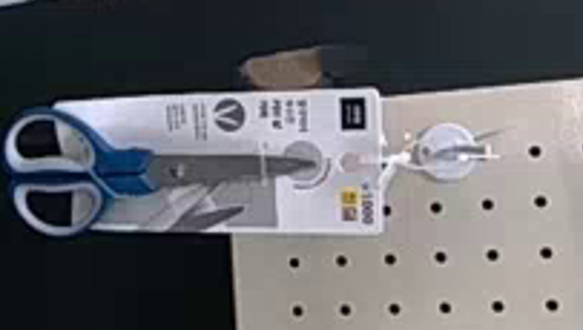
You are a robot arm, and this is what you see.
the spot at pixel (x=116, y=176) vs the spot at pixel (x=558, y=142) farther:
the spot at pixel (x=558, y=142)
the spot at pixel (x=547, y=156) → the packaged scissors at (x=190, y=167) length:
21 centimetres
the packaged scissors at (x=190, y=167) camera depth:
31 centimetres
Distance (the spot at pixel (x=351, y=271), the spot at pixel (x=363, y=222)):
9 centimetres
